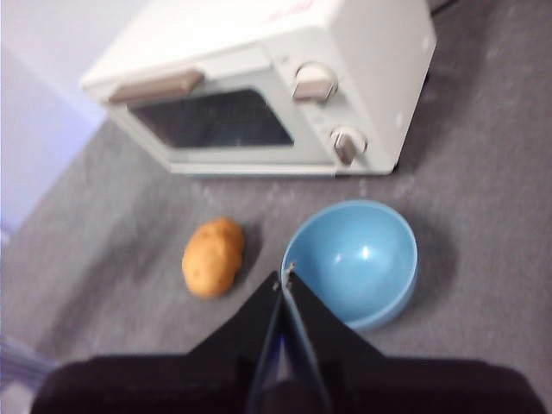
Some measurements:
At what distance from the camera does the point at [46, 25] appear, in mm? around 1002 mm
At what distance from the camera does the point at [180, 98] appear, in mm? around 431 mm
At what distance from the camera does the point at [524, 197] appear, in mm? around 348 mm
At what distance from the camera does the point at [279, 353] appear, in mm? around 124 mm
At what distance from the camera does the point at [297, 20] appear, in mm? around 293 mm
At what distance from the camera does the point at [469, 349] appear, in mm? around 300 mm
